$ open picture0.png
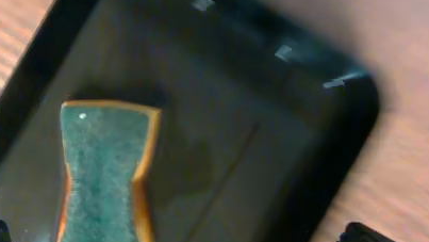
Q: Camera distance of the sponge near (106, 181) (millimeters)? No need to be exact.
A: 187mm
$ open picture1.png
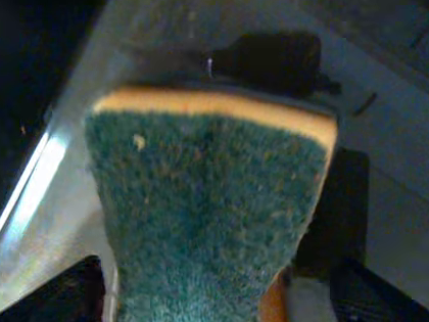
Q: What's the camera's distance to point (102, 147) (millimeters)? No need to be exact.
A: 70mm
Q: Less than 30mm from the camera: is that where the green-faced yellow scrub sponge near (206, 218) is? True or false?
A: false
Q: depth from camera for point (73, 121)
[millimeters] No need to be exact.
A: 101mm
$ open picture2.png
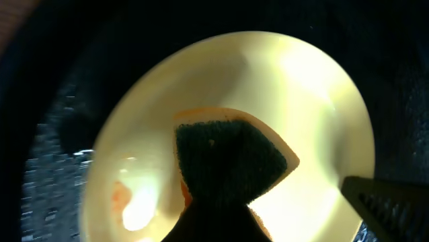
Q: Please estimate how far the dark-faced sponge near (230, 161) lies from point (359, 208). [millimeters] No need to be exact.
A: 130mm
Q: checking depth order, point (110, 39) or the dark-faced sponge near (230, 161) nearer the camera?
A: the dark-faced sponge near (230, 161)
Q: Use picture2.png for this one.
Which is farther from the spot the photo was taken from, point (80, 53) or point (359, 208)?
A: point (359, 208)
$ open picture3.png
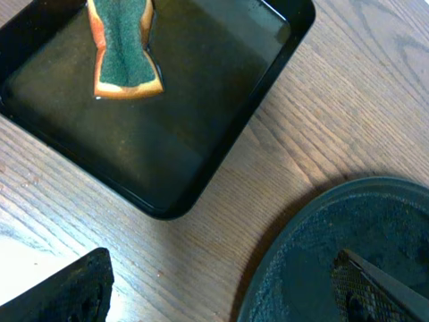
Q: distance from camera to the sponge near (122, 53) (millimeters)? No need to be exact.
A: 241mm
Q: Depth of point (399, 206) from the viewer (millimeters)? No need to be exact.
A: 325mm
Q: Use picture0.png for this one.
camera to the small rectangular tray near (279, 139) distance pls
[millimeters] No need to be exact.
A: 232mm
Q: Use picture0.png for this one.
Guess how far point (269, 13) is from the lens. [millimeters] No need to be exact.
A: 216mm
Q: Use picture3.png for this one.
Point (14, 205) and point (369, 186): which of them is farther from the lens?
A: point (369, 186)
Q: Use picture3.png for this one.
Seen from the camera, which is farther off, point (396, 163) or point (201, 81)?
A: point (396, 163)
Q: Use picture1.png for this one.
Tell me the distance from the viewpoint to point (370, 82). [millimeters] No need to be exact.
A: 88mm
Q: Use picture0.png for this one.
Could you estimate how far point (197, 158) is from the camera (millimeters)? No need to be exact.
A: 224mm
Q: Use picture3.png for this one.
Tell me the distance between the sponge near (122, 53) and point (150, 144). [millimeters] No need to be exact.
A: 79mm
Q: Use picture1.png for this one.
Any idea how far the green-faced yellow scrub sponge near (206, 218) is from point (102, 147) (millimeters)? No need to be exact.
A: 27mm
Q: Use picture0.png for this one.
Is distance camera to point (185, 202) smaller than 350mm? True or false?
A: true
